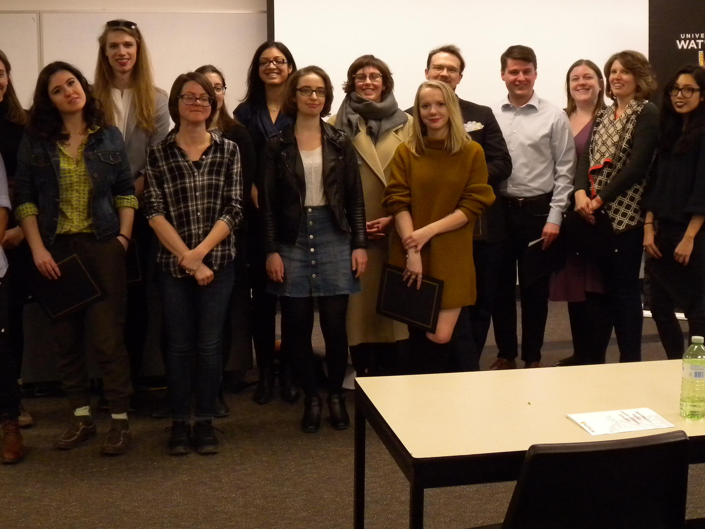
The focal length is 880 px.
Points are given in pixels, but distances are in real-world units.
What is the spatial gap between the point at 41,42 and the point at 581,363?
13.2 ft

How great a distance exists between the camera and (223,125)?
11.7 feet

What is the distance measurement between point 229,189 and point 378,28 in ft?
9.58

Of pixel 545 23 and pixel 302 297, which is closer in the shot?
pixel 302 297

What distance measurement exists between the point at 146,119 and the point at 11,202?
62 centimetres

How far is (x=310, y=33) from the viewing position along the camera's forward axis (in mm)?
5784

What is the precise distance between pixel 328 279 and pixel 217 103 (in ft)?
2.75

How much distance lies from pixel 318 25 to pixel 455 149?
269 centimetres

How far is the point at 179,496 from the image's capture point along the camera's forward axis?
3035 millimetres

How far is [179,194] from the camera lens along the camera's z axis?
3.27 meters

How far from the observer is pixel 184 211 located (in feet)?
10.7

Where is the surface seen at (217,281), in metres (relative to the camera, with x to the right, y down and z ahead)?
(-0.50, 0.06, 3.31)

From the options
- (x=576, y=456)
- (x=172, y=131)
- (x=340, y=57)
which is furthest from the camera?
(x=340, y=57)

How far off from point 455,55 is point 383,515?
1.95 metres

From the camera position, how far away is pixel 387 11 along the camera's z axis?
5850mm

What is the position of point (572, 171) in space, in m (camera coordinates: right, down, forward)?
(0.99, -0.42, 3.92)

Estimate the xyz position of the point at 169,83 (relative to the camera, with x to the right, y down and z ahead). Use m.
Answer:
(-1.25, -1.23, 6.03)

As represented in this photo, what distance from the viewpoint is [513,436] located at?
5.92 ft

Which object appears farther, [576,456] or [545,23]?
[545,23]

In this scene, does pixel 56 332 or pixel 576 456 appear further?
pixel 56 332

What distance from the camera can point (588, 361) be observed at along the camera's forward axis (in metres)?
4.05

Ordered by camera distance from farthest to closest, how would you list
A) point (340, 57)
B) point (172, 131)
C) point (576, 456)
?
point (340, 57), point (172, 131), point (576, 456)

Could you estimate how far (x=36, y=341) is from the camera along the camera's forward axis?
393 cm
